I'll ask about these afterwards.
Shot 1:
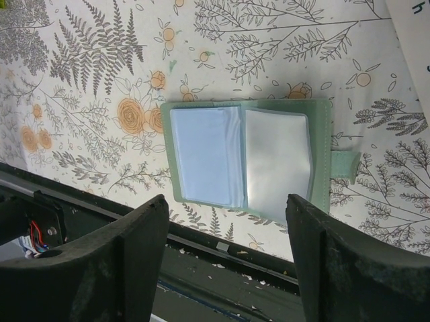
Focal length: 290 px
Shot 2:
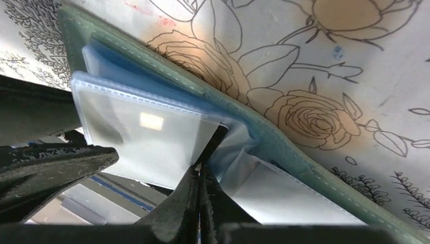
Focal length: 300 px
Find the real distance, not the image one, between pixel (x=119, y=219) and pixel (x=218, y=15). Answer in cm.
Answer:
42.6 cm
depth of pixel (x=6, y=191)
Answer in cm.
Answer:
10.1 cm
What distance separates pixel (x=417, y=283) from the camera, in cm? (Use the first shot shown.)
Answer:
4.5 cm
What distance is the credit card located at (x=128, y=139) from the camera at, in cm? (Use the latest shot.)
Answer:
12.9 cm
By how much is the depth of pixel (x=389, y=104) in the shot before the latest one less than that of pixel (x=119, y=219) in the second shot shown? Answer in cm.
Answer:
24.2 cm
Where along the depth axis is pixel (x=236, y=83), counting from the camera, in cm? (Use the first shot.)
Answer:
24.8 cm
